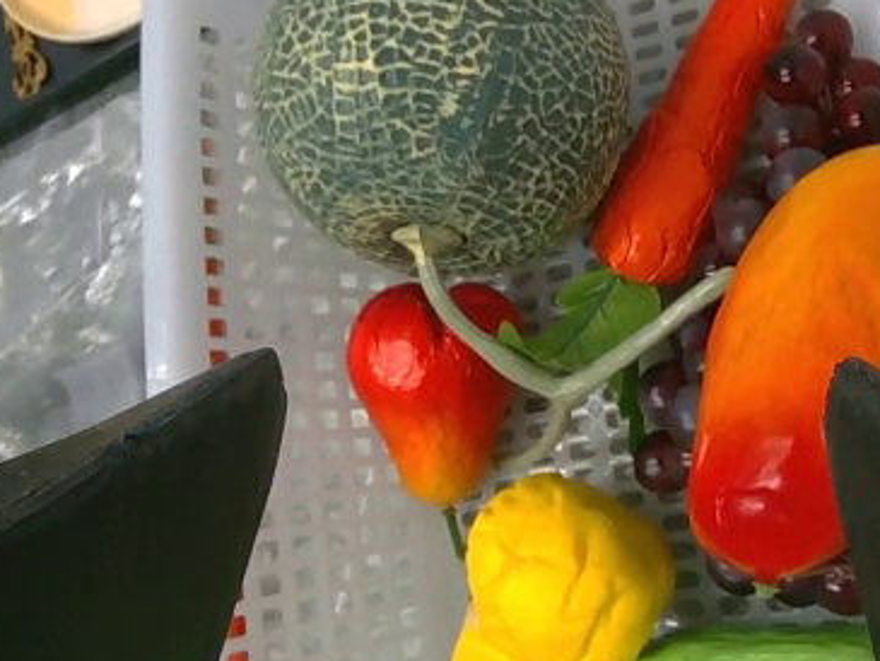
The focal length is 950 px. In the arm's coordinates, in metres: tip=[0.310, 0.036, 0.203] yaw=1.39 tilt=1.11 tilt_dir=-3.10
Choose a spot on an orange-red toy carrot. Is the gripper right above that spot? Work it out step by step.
Orange-red toy carrot: at (683, 158)
Going straight down, the gripper lands at: (712, 401)
Error right in the image ≈ -0.025 m
Error up in the image ≈ 0.081 m
Image right, in the arm's axes = (cos(yaw), sin(yaw)) = (cos(1.39), sin(1.39)) = (0.180, 0.984)
Image up, in the arm's axes = (-sin(yaw), cos(yaw)) = (-0.984, 0.180)
Move = error right × image right + error up × image up = -0.025 × (0.180, 0.984) + 0.081 × (-0.984, 0.180) = (-0.084, -0.010) m
Target = tip + move = (0.310, 0.036) + (-0.084, -0.010) = (0.226, 0.026) m
Length of the move = √((-0.084)² + (-0.010)²) = 0.085 m
Lined up (within 0.02 m)? 0.085 ≥ 0.02, so no
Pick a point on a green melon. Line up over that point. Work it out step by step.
Green melon: at (442, 66)
Going straight down, the gripper lands at: (712, 401)
Error right in the image ≈ -0.065 m
Error up in the image ≈ 0.089 m
Image right, in the arm's axes = (cos(yaw), sin(yaw)) = (cos(1.39), sin(1.39)) = (0.180, 0.984)
Image up, in the arm's axes = (-sin(yaw), cos(yaw)) = (-0.984, 0.180)
Move = error right × image right + error up × image up = -0.065 × (0.180, 0.984) + 0.089 × (-0.984, 0.180) = (-0.099, -0.048) m
Target = tip + move = (0.310, 0.036) + (-0.099, -0.048) = (0.211, -0.012) m
Length of the move = √((-0.099)² + (-0.048)²) = 0.110 m
Lined up before the move (within 0.02 m)? 0.110 ≥ 0.02, so no
